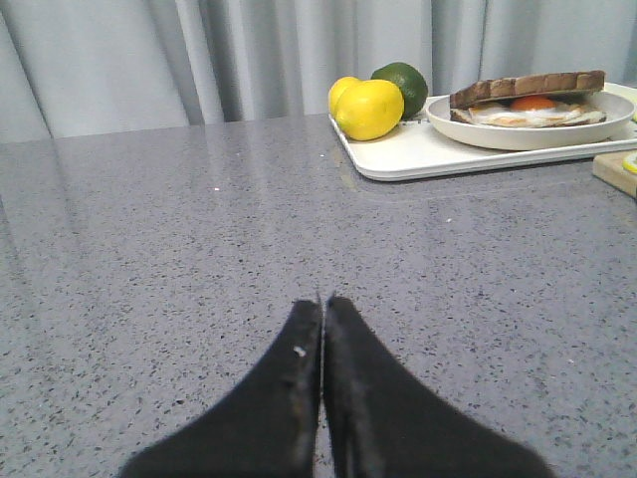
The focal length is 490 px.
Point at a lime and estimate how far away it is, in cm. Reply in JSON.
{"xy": [401, 74], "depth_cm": 58.2}
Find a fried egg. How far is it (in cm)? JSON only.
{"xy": [528, 112], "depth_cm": 48.2}
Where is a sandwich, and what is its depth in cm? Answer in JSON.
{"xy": [549, 100], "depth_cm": 49.5}
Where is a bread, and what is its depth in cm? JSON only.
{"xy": [578, 82], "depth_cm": 47.6}
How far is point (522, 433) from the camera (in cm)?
18.1
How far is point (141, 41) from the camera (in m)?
0.64
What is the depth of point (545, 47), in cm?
73.9
